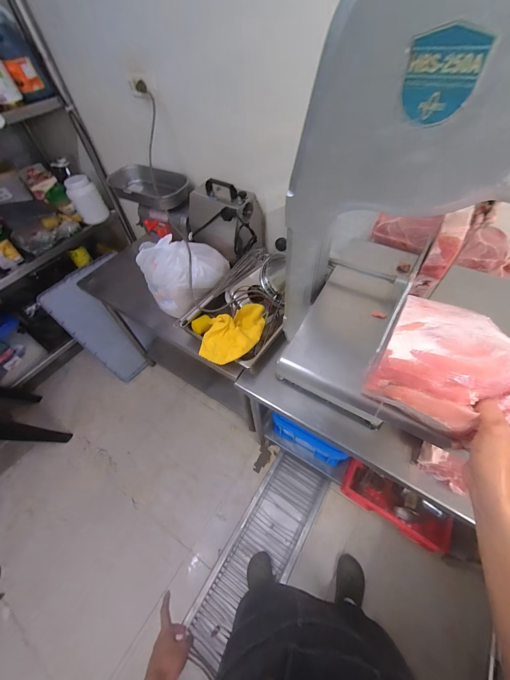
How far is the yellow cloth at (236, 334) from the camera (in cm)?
90.8
